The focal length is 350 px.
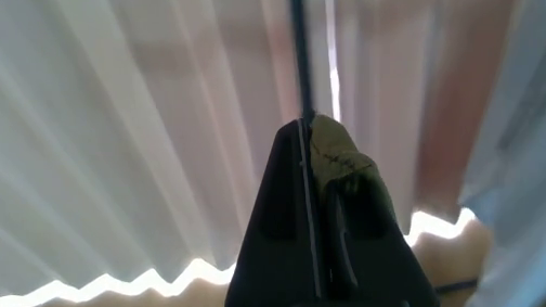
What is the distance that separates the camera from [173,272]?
3.763 feet

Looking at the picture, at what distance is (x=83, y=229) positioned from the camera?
93.1 centimetres

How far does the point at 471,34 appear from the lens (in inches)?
25.50

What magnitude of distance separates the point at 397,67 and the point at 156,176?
58.0 centimetres

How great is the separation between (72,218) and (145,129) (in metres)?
0.365

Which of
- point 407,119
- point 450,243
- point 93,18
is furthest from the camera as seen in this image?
point 450,243

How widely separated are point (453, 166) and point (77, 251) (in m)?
1.071

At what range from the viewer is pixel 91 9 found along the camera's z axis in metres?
0.553

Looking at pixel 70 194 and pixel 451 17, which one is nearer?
pixel 451 17

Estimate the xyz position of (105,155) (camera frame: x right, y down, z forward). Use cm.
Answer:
(-36.3, 0.4, 77.0)

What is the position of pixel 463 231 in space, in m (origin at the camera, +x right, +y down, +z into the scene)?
(0.634, 0.259, 1.139)

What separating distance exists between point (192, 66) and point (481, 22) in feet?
1.793

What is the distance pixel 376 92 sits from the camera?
0.717 meters

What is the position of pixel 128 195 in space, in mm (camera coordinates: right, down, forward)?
(-351, 102, 865)

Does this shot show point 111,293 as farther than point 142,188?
Yes

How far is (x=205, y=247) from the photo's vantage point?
1049mm

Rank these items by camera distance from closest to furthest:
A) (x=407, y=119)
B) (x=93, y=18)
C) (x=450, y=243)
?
(x=93, y=18) < (x=407, y=119) < (x=450, y=243)

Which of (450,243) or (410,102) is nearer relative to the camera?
(410,102)

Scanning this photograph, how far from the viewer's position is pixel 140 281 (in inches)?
45.53

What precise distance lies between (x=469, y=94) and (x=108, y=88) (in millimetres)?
749

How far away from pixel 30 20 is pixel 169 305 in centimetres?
93.0

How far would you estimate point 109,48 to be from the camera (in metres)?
0.600

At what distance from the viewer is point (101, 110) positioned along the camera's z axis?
688 mm
